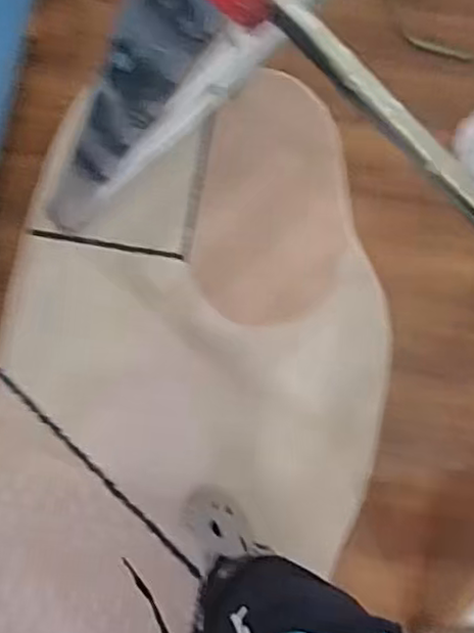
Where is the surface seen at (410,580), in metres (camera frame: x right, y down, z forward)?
(0.334, 0.512, 1.298)

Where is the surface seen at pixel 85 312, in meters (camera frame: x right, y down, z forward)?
(-0.321, -0.007, 1.391)

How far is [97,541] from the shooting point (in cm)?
129.7

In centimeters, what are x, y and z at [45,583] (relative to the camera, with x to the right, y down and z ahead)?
(-37.8, 52.7, 127.0)

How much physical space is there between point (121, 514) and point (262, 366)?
425 mm

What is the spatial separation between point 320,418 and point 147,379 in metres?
0.371

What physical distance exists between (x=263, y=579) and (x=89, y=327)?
0.723 metres

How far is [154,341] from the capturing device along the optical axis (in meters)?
1.427

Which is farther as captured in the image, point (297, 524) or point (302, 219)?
point (302, 219)

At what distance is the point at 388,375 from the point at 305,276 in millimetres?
271

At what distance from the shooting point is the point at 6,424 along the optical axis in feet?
4.350

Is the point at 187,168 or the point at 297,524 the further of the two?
the point at 187,168

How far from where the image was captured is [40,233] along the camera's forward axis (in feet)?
4.556

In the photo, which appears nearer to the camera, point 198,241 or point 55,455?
point 55,455

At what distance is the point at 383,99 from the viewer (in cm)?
29.6

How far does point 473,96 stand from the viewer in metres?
1.734

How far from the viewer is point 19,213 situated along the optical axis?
147.4cm

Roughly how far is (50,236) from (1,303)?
0.188 metres

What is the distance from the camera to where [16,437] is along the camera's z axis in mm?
1324

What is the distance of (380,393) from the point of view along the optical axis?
1.376 m

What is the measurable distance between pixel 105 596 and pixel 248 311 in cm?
64.9
